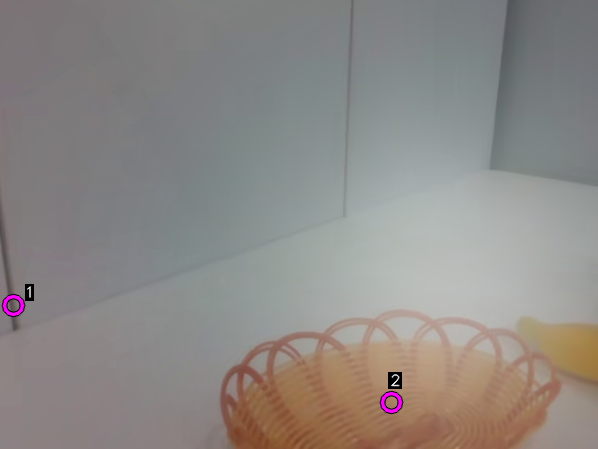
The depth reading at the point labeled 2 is 35.2 cm.
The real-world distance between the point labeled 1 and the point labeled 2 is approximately 27.7 cm.
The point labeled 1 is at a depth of 45.1 cm.
